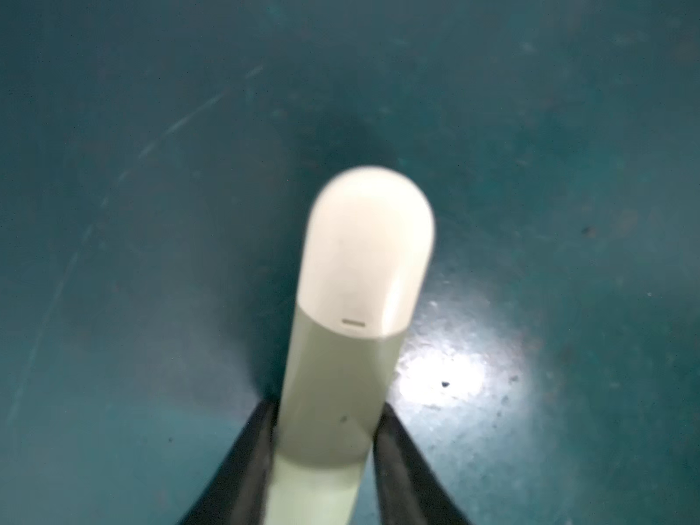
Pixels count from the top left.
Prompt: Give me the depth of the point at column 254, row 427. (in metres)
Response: 0.08 m

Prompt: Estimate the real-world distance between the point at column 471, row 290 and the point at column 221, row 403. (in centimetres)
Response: 8 cm

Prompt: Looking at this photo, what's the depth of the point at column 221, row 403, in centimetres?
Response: 9 cm

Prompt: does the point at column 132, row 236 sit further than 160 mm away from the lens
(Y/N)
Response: N

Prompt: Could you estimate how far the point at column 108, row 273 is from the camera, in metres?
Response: 0.07 m

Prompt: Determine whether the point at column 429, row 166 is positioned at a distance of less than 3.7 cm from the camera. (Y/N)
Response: N

